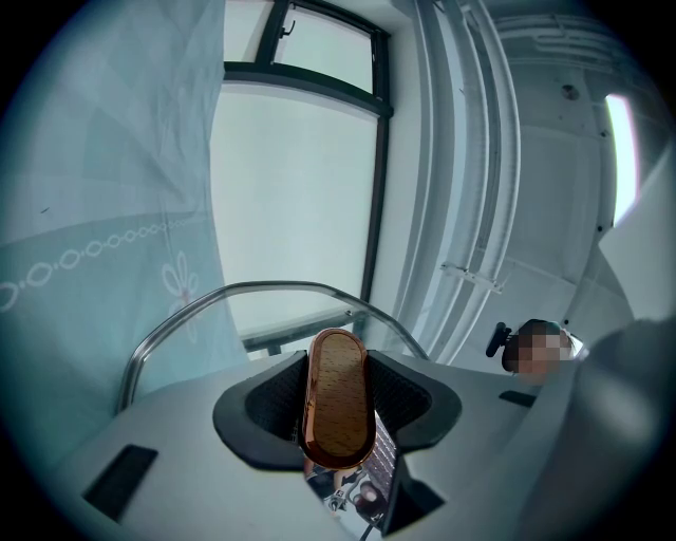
> Check whether the surface at (396, 280) lies at a greater depth than the surface at (267, 218).
A: No
B: Yes
B
> what is distance of the surface at (213, 282) to the camera
A: 0.429 meters
B: 0.254 meters
A
> Which of the two, the surface at (289, 304) or the surface at (226, 212), is further from the camera?
A: the surface at (289, 304)
B: the surface at (226, 212)
A
> What is the depth value of the surface at (415, 306)?
A: 0.701 meters
B: 2.394 meters
C: 0.380 meters
D: 1.296 meters
D
> how far the surface at (226, 212) from the surface at (267, 218)
A: 0.547 meters
B: 0.356 meters
C: 0.232 meters
C
